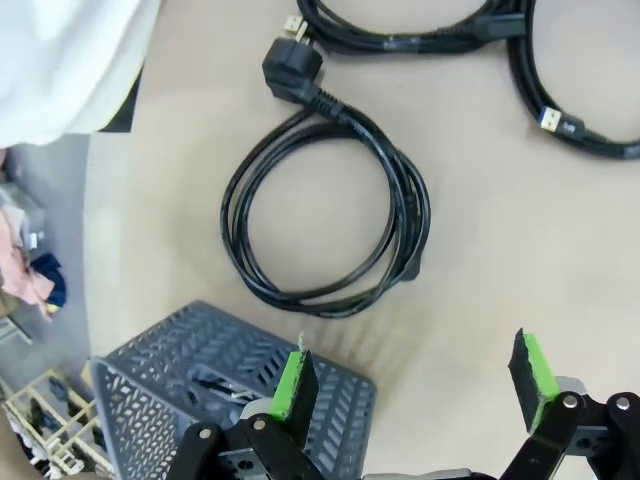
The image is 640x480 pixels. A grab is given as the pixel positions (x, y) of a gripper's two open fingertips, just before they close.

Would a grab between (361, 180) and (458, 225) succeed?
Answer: Yes

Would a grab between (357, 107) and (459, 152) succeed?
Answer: No

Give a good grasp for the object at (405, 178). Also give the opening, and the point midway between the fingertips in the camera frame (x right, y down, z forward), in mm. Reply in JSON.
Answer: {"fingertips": [[357, 161], [383, 102]], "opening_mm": 45, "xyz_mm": [33, -77, 235]}

